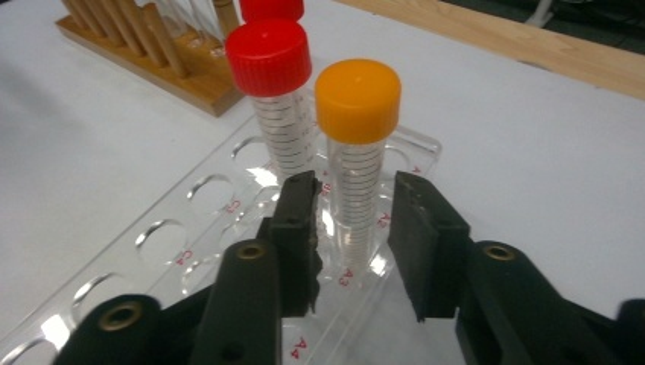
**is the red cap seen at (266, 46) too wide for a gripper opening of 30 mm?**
No

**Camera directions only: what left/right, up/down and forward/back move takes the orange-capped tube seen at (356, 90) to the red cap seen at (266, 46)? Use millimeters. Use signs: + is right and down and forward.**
(-21, -11, +3)

